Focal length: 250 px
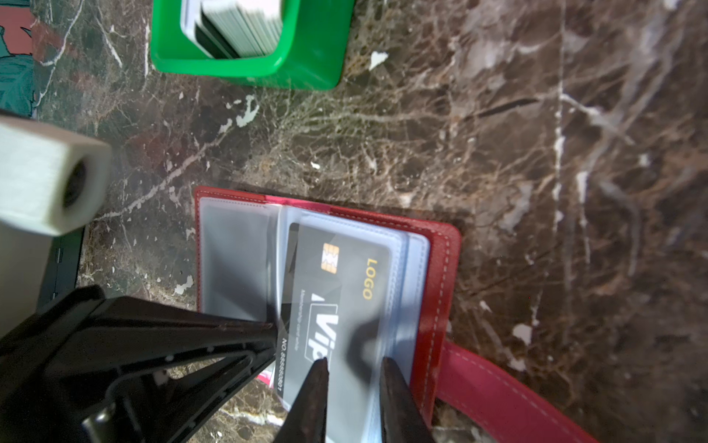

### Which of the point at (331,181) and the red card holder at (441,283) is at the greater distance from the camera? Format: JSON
{"estimate": "point at (331,181)"}

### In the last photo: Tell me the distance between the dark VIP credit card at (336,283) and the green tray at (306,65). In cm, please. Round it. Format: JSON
{"estimate_cm": 8}

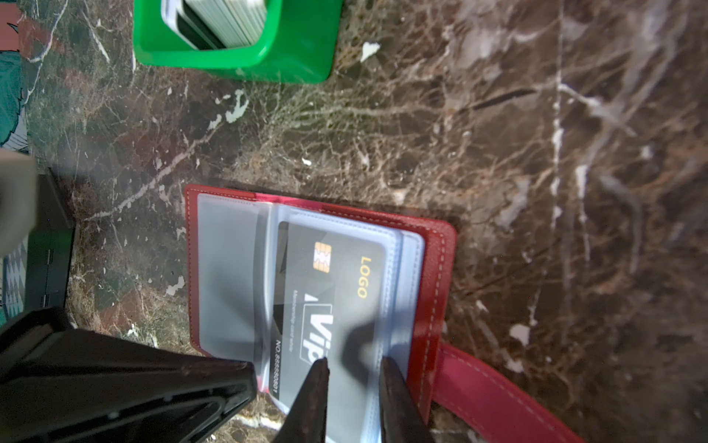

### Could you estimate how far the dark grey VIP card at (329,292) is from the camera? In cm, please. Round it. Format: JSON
{"estimate_cm": 10}

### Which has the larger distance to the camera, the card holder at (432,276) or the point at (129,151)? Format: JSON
{"estimate": "point at (129,151)"}

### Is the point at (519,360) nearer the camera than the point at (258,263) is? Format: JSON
{"estimate": true}

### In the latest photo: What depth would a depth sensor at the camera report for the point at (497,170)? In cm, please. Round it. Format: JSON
{"estimate_cm": 8}

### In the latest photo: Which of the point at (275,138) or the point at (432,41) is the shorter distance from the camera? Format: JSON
{"estimate": "point at (432,41)"}

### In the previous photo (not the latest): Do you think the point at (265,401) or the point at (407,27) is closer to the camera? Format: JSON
{"estimate": "point at (407,27)"}

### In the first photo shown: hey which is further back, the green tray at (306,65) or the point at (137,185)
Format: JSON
{"estimate": "point at (137,185)"}

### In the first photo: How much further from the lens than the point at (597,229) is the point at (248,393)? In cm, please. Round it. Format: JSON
{"estimate_cm": 9}

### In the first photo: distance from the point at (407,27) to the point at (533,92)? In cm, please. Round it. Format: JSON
{"estimate_cm": 5}

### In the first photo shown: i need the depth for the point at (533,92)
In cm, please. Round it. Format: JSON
{"estimate_cm": 8}

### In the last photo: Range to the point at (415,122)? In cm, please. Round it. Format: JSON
{"estimate_cm": 9}

